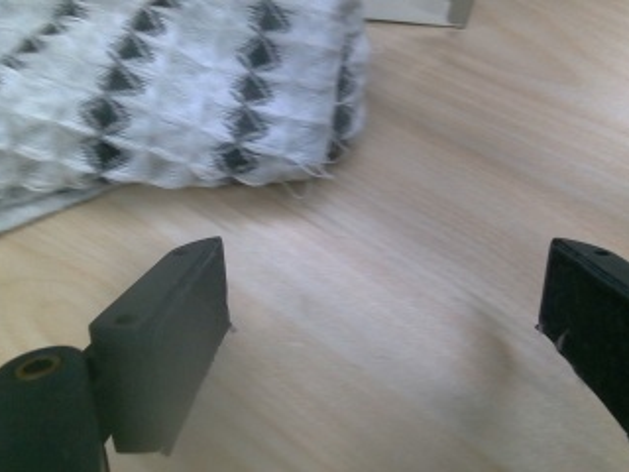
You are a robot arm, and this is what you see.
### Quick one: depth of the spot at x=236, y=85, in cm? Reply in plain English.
The spot at x=236, y=85 is at a depth of 11.8 cm.

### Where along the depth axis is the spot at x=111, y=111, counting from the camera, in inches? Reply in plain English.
Seen from the camera, the spot at x=111, y=111 lies at a depth of 4.6 in.

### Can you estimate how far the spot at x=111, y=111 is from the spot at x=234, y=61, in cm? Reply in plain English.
The spot at x=234, y=61 and the spot at x=111, y=111 are 3.5 cm apart.

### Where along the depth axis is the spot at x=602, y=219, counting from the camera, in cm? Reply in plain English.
Seen from the camera, the spot at x=602, y=219 lies at a depth of 12.7 cm.

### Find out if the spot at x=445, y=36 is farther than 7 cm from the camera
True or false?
True

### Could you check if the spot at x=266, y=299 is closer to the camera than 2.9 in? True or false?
False

